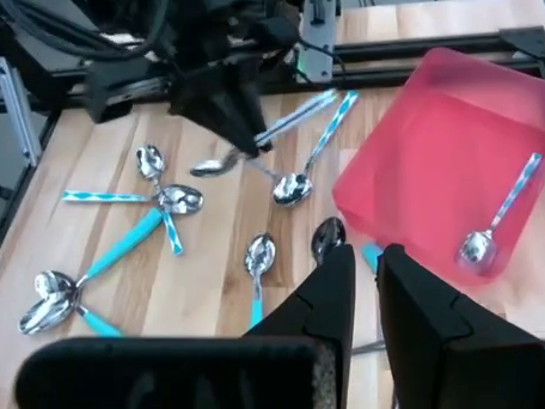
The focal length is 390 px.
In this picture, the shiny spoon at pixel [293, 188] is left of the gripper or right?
With respect to the fingers, the shiny spoon at pixel [293, 188] is located on the left.
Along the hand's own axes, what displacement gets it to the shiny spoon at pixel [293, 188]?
Measured from the fingertips in the tool frame, the shiny spoon at pixel [293, 188] lies 5.4 cm to the left, 10.3 cm down and 35.3 cm forward.
